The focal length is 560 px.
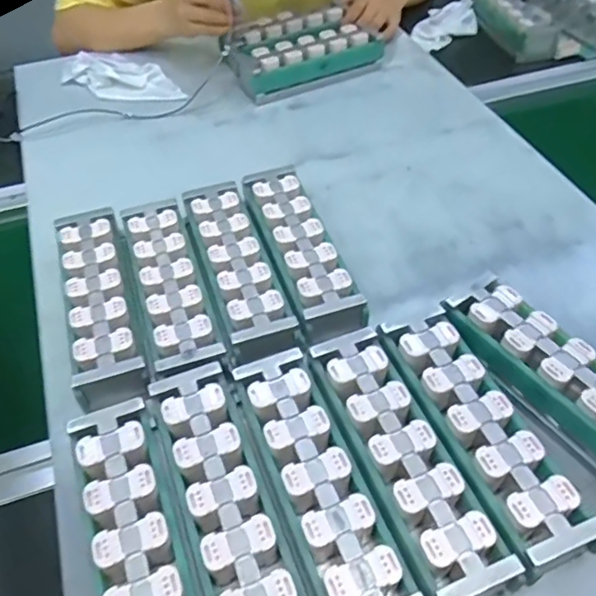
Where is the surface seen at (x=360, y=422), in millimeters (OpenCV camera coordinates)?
(43, 85, 387)

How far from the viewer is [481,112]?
2.286ft

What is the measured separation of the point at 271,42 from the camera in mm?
749

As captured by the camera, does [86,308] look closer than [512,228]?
Yes

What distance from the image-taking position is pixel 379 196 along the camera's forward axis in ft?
1.974

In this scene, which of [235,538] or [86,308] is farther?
[86,308]

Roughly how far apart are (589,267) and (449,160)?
0.634 feet

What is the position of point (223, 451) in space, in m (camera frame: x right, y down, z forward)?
(-0.049, 0.101, 0.370)

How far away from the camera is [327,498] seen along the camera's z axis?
1.153 feet

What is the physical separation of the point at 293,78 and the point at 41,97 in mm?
341

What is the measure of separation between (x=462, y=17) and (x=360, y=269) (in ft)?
1.974

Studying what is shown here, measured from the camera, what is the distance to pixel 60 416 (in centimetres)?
43.8

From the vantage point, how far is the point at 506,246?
55.2 cm

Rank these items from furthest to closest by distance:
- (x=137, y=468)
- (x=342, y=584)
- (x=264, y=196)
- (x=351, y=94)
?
(x=351, y=94), (x=264, y=196), (x=137, y=468), (x=342, y=584)

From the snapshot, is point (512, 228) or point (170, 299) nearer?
point (170, 299)

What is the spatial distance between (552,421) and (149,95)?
0.615 metres

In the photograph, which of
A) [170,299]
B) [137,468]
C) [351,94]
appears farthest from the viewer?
[351,94]

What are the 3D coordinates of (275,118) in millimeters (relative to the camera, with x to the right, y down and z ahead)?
(-29, -228, 712)

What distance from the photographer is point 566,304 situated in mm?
519

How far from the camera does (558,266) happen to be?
0.536m

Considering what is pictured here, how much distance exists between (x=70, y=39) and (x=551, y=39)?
0.726 meters

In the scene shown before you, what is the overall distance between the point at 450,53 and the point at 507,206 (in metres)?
0.415

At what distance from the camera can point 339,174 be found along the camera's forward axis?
638mm
